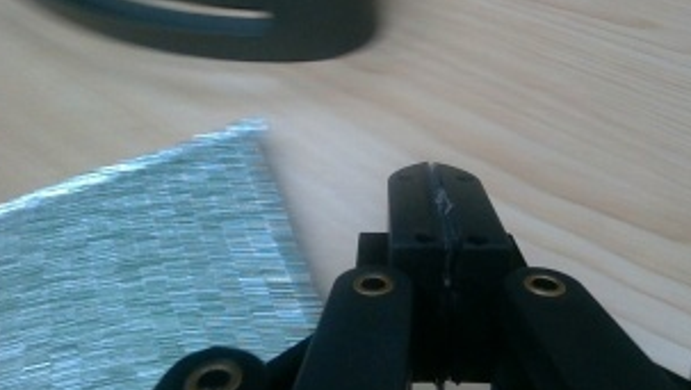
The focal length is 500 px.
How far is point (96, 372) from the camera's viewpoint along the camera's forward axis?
143mm

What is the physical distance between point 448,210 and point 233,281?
0.286ft

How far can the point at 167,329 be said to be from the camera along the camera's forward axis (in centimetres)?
14.8

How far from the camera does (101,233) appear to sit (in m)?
0.17

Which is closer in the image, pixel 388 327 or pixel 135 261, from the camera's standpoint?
pixel 388 327

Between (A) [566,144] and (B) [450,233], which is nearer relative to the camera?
(B) [450,233]

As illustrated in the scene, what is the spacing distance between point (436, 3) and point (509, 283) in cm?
19.1

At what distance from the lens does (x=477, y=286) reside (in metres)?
0.08

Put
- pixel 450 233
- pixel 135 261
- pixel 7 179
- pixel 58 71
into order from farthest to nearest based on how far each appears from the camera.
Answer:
1. pixel 58 71
2. pixel 7 179
3. pixel 135 261
4. pixel 450 233

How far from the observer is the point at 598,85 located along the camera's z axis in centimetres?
19.7

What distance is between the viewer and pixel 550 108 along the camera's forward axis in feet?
0.62

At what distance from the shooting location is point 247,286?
0.15m

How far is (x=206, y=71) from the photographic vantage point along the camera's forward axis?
211 millimetres

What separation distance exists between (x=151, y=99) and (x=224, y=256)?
0.08 metres

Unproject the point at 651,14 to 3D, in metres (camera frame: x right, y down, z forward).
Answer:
(0.144, -0.085, 0.220)

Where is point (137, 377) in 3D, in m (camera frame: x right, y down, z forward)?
(-0.057, 0.050, 0.141)

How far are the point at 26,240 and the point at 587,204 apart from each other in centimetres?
18.7

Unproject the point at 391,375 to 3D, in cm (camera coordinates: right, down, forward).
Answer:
(0.5, 2.0, 5.6)

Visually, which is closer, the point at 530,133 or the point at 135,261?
the point at 135,261

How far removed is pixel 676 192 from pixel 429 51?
0.364 feet

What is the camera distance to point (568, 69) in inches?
7.97

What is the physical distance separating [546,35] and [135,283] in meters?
0.19

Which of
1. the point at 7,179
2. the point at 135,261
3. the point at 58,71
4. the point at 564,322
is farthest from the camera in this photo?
the point at 58,71
